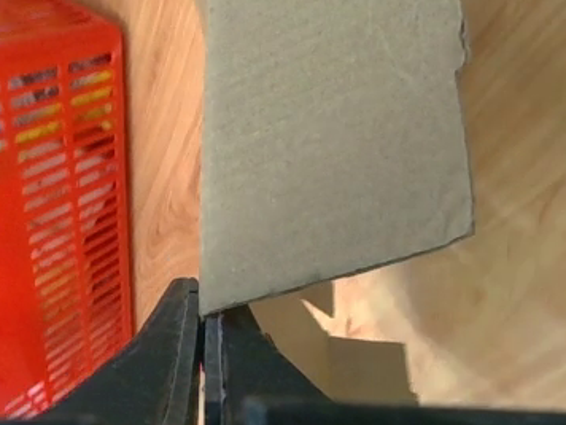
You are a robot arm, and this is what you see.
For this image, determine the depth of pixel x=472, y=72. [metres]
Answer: ~0.331 m
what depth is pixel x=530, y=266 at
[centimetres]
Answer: ~35.0 cm
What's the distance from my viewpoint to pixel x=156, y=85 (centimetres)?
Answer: ~51.7 cm
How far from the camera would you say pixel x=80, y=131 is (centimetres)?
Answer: ~51.4 cm
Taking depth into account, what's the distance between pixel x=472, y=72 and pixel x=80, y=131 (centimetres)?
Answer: ~30.6 cm
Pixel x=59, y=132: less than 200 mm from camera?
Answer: no
